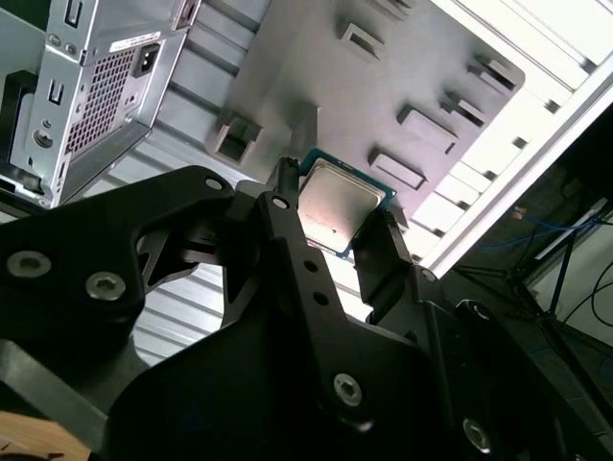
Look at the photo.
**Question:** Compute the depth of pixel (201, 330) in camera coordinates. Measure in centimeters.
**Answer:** Approximately 50.4 cm.

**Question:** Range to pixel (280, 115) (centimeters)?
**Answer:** Approximately 34.5 cm.

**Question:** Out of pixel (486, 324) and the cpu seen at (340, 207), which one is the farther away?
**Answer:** The cpu seen at (340, 207).

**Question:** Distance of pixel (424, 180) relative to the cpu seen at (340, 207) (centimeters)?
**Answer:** Approximately 24.3 cm.

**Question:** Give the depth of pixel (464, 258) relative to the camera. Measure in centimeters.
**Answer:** Approximately 147.2 cm.

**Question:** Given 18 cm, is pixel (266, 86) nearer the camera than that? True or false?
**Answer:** False.

